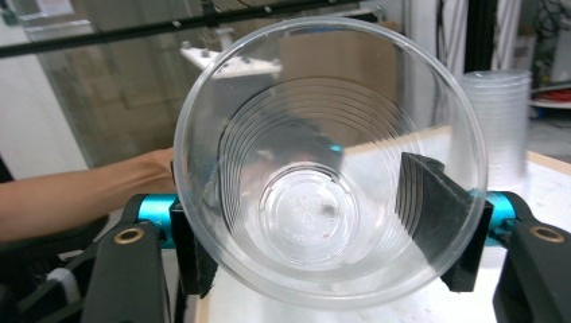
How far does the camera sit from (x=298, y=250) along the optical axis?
0.140 m

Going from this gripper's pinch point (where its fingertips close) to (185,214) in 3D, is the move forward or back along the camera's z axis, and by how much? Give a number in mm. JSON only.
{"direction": "back", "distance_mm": 31}

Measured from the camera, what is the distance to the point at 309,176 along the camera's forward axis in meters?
0.164

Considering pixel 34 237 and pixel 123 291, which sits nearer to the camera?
pixel 123 291

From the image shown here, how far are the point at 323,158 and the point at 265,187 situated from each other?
3.6cm

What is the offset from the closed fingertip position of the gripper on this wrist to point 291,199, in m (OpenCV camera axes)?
(-0.005, 0.014, 0.047)

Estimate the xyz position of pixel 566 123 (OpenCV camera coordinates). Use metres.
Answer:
(2.077, -0.282, 2.150)

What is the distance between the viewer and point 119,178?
0.386m

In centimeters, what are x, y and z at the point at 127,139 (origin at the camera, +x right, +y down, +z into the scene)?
(-107.3, -14.9, 198.1)

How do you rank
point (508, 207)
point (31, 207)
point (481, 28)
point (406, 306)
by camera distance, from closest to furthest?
point (508, 207) → point (406, 306) → point (31, 207) → point (481, 28)

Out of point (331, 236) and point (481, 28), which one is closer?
point (331, 236)

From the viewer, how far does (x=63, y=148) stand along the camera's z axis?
2037mm

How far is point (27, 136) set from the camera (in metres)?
1.984

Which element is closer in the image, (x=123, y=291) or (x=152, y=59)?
(x=123, y=291)

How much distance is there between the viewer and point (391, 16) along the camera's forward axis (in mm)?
1879

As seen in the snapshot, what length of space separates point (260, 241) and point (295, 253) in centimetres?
1.8

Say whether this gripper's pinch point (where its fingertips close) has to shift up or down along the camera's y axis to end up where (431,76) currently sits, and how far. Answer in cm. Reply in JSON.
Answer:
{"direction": "up", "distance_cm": 3.5}

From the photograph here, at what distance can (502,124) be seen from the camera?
0.794 feet

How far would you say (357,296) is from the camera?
71mm

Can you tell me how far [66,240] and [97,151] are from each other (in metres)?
1.885

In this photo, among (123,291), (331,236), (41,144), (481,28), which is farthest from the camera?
(41,144)

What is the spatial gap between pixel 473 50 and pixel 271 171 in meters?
1.480

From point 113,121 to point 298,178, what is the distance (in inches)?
83.43

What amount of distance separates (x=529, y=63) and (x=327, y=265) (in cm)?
325.5

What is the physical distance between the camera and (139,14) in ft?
4.787

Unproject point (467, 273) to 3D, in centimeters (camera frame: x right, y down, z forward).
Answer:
(5.2, 3.2, 8.3)

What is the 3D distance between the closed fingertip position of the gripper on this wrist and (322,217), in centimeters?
4.9
